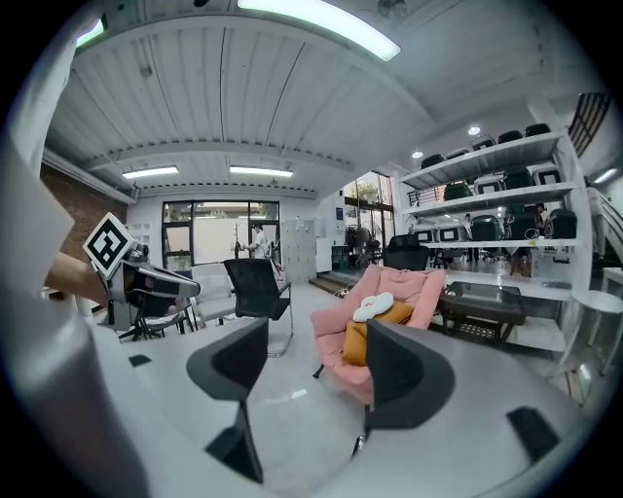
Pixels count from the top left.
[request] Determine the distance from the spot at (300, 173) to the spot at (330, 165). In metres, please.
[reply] 1.016 metres.
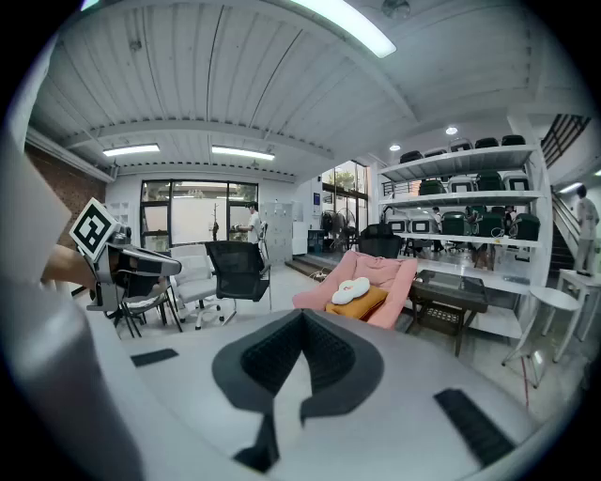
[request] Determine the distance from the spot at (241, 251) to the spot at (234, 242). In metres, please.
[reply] 0.103 metres.
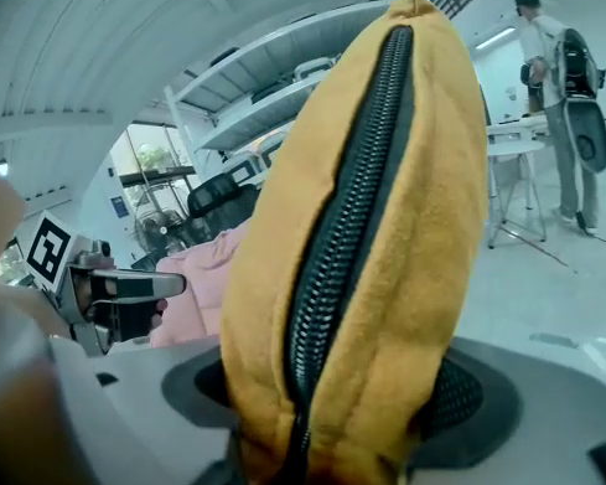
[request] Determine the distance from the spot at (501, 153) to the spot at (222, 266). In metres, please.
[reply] 1.480 metres.
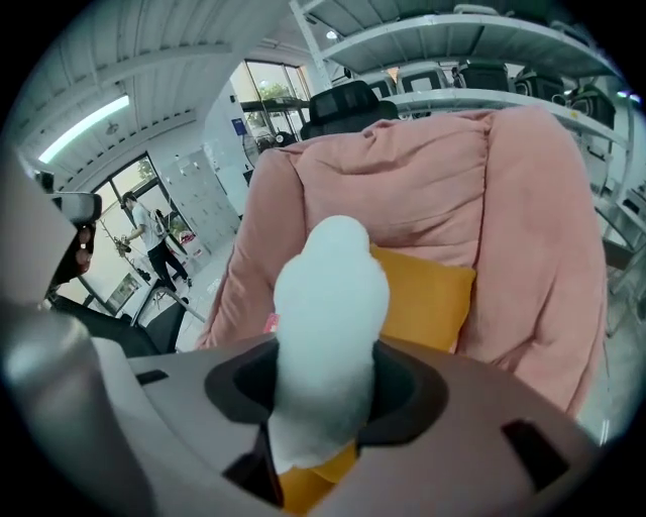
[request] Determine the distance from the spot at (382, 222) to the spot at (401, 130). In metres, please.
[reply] 0.167 metres.
